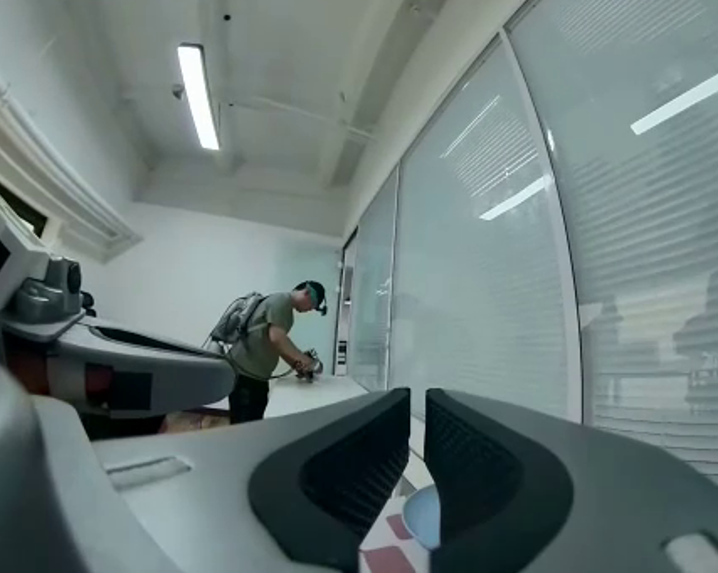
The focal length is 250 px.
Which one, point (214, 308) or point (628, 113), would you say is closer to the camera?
point (628, 113)

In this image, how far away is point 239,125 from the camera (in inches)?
106.89

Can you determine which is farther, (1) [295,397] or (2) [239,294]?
(2) [239,294]

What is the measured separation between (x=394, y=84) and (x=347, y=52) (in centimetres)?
55.5

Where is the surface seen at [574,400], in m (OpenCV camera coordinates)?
(0.408, 0.240, 0.366)

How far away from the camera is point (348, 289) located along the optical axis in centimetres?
328.4

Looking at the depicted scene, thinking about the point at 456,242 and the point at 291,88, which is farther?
the point at 291,88

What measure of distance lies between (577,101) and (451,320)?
0.77 meters

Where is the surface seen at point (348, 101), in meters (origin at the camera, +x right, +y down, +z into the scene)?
(-0.176, -1.765, 2.146)

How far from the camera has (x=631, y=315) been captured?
28.5cm

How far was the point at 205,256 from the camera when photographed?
10.364ft

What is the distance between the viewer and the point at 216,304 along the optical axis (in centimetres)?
310.6

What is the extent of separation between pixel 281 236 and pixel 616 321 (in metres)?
3.52

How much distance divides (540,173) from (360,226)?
210.7cm

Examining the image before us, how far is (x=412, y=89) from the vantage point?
5.144ft

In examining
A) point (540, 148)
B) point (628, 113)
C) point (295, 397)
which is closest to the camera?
point (628, 113)

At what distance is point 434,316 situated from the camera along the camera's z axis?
96.7cm

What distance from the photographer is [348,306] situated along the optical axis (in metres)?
3.17

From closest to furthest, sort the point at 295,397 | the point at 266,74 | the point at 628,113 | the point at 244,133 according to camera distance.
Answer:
the point at 628,113, the point at 295,397, the point at 266,74, the point at 244,133

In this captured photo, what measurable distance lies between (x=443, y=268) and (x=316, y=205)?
9.894ft

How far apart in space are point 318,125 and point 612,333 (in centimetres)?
324.2

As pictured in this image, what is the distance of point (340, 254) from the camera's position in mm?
3553

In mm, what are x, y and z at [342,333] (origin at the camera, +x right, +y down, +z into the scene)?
(-220, 596, 3277)
